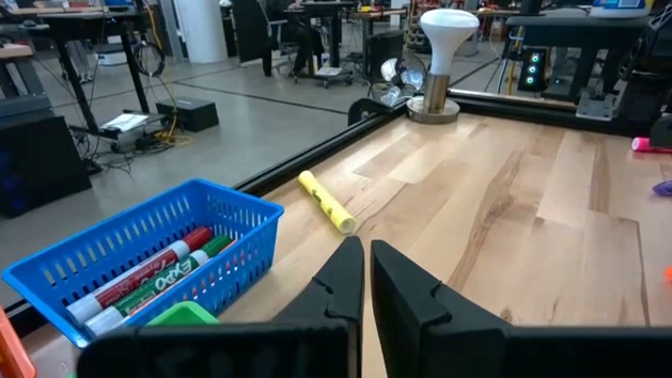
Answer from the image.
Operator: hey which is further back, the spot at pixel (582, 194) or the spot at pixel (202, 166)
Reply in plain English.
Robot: The spot at pixel (202, 166) is further away.
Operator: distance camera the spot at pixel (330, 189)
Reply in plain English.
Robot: 42 cm.
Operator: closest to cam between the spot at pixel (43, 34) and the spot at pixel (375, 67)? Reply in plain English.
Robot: It looks like the spot at pixel (43, 34) is nearer.
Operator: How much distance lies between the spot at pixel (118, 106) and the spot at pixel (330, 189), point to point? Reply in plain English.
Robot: They're about 376 cm apart.
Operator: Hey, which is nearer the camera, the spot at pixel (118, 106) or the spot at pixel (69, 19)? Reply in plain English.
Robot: The spot at pixel (69, 19) sits closer.
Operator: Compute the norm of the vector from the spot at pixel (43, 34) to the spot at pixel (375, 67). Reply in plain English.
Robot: Looks like 282 cm.
